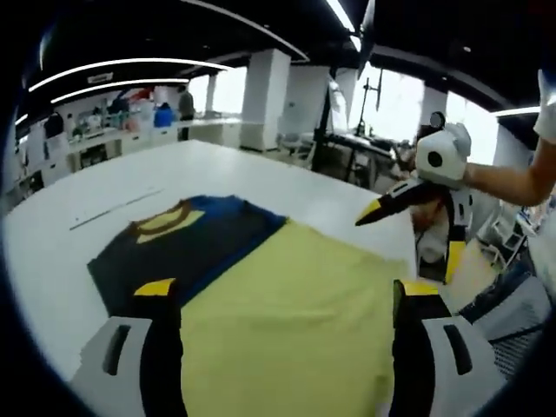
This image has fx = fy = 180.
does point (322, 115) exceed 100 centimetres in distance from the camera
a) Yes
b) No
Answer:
b)
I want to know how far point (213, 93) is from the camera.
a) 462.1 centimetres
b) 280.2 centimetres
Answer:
a)
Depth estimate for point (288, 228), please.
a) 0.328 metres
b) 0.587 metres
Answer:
a)
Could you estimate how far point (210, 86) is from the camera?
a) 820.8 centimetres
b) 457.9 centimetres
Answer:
b)
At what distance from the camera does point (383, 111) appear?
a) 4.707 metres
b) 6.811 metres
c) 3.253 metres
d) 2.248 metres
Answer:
c)
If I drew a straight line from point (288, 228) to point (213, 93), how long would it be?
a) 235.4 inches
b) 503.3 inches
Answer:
a)
